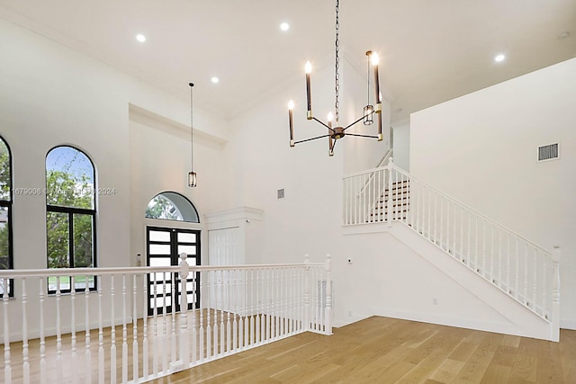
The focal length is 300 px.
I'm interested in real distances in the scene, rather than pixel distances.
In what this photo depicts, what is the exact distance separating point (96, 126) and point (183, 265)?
464cm

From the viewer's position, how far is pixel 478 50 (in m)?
6.46

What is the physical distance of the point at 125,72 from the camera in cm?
673

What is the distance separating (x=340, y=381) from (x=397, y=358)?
897mm

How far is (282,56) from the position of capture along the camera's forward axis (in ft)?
21.6

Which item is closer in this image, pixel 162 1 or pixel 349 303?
pixel 162 1

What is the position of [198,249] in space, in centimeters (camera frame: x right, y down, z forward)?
(-241, 155, 820)

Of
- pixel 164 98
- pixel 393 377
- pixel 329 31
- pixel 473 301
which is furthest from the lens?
pixel 164 98

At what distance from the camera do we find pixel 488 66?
6996 millimetres

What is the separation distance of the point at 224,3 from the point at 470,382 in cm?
603

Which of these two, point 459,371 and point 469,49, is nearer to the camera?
point 459,371

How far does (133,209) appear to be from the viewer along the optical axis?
690 cm

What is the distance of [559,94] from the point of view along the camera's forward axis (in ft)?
16.2

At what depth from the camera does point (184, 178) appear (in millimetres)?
8023

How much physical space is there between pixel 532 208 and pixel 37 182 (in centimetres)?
844

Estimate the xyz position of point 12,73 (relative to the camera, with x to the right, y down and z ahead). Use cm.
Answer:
(-467, -201, 516)

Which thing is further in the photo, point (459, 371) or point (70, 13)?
point (70, 13)

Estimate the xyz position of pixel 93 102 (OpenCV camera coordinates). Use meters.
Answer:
(-3.92, -1.81, 6.13)

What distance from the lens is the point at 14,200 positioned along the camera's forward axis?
4.99 metres

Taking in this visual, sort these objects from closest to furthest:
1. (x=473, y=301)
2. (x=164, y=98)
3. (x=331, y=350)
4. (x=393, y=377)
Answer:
(x=393, y=377) → (x=331, y=350) → (x=473, y=301) → (x=164, y=98)

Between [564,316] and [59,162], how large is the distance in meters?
8.91

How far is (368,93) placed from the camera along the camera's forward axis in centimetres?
751

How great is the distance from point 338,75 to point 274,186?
2.99m
